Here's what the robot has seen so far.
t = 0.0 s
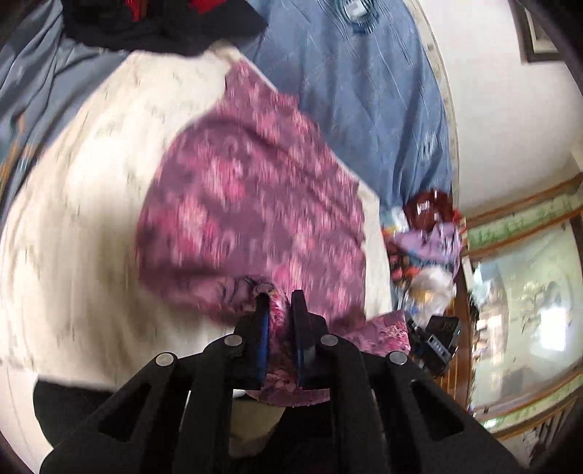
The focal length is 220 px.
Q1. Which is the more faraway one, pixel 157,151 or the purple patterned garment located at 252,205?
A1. the purple patterned garment located at 252,205

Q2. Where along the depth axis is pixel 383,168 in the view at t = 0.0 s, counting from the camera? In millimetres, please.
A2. 599mm

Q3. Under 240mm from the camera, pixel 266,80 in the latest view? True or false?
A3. false

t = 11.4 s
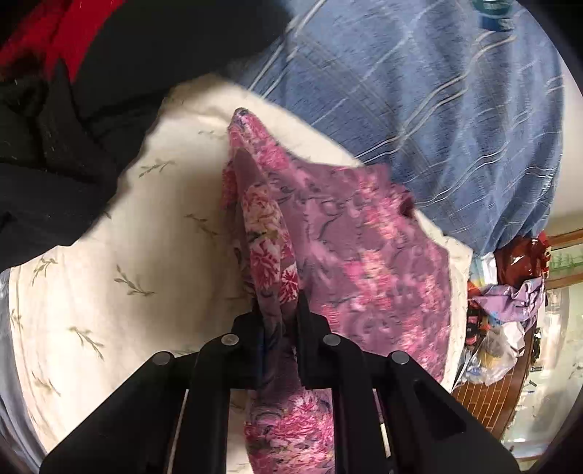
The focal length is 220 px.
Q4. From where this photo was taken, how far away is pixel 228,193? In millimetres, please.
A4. 140mm

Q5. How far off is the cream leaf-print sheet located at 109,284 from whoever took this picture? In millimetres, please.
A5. 99mm

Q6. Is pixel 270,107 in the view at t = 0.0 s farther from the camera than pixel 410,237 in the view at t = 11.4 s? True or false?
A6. true

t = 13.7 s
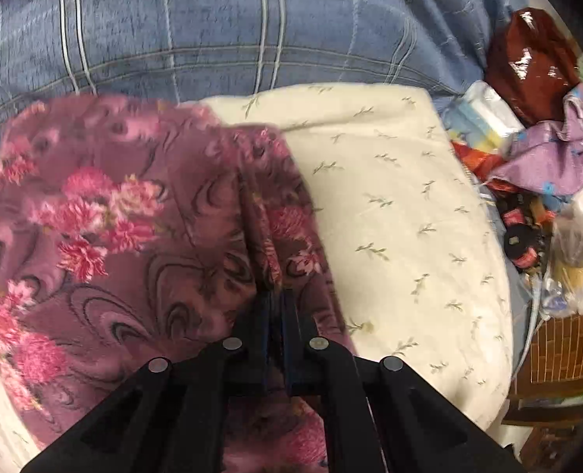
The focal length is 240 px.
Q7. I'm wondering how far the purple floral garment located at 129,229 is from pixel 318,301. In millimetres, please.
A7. 100mm

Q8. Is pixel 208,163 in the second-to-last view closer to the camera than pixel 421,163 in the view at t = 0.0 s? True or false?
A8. true

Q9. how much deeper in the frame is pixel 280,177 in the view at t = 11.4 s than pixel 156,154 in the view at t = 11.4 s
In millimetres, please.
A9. 36mm

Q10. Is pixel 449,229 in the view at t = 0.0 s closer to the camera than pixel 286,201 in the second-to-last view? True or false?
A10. false

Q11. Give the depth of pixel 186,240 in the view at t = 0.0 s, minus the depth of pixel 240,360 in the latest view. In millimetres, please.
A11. 100mm

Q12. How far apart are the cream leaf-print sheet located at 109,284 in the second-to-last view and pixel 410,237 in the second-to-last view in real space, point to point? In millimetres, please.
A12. 299mm

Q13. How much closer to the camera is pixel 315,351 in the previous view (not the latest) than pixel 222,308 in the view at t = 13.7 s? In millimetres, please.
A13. 29mm

